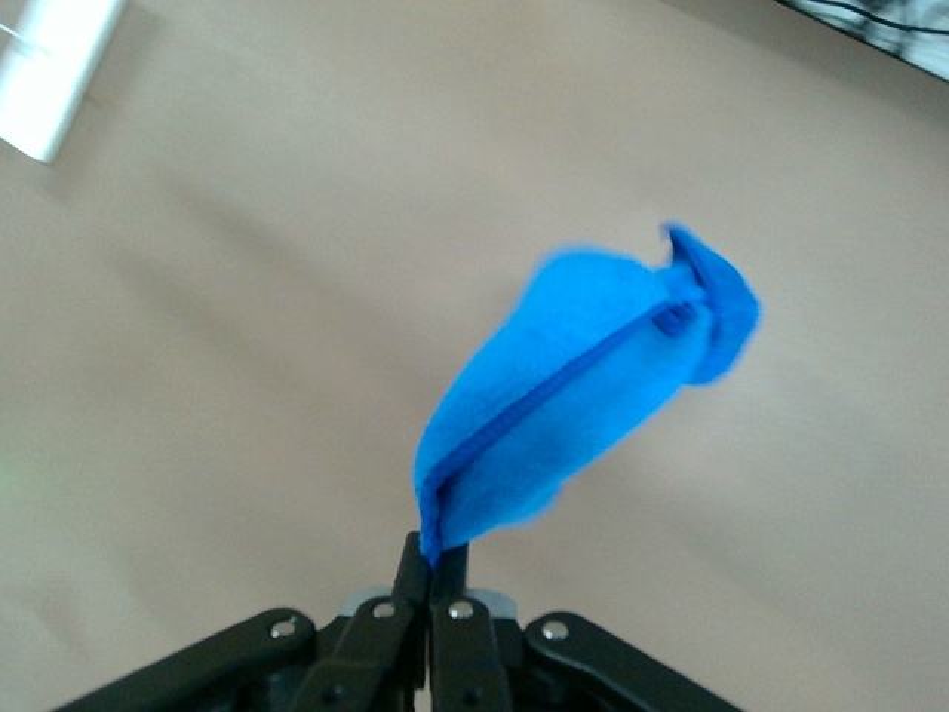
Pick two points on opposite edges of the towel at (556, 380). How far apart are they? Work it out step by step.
Actual size: about 4.2 cm
Endpoints: (509, 318), (607, 448)
Size in the image = sqrt((607 - 509)^2 + (448 - 318)^2) = 163 px
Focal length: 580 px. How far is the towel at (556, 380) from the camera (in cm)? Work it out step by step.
Depth = focal length * actual size / size in the image = 580 * 4.2 / 163 = 14.9 cm
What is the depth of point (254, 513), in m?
0.623
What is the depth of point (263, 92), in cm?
62.9
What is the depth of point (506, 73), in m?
0.560
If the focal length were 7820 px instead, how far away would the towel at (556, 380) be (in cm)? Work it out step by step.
Depth = focal length * actual size / size in the image = 7820 * 4.2 / 163 = 201.5 cm
